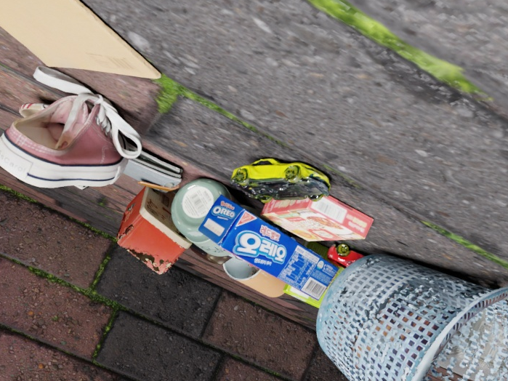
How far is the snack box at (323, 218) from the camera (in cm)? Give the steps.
Edge pixels: (268, 220), (370, 217)
Actual span ≈ 11.6 cm
Apparent span = √((370 − 268)² + (220 − 217)²) = 102 px
Focal length ≈ 670 px
Depth = focal length × actual span / apparent span = 670 × 11.6 / 102 = 76.2 cm
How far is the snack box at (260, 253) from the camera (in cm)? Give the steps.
Edge pixels: (206, 214), (327, 288)
Actual span ≈ 18.2 cm
Apparent span = √((327 − 206)² + (288 − 214)²) = 142 px
Depth = focal length × actual span / apparent span = 670 × 18.2 / 142 = 85.9 cm
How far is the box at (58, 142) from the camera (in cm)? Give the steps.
Edge pixels: (56, 100), (56, 188)
Actual span ≈ 11.3 cm
Apparent span = 188 − 100 = 88 px
Depth = focal length × actual span / apparent span = 670 × 11.3 / 88 = 86.0 cm
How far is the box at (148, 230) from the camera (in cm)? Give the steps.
Edge pixels: (127, 205), (181, 254)
Actual span ≈ 10.6 cm
Apparent span = √((181 − 127)² + (254 − 205)²) = 73 px
Depth = focal length × actual span / apparent span = 670 × 10.6 / 73 = 97.3 cm
